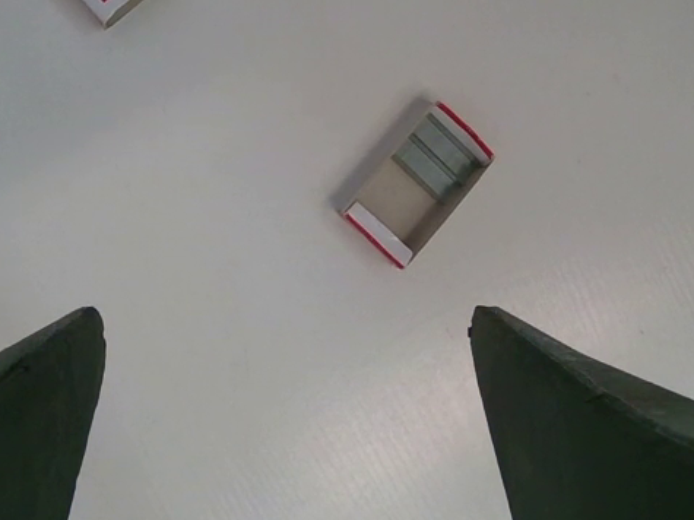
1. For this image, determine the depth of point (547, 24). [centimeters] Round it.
It's roughly 31 cm from the lens.
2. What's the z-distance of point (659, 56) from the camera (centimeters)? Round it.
That's 32 cm.
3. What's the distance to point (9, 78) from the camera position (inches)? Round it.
Roughly 10 in from the viewpoint.
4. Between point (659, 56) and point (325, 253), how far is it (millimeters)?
The distance is about 196 mm.
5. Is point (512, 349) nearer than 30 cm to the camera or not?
Yes.
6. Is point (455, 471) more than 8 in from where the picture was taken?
Yes.
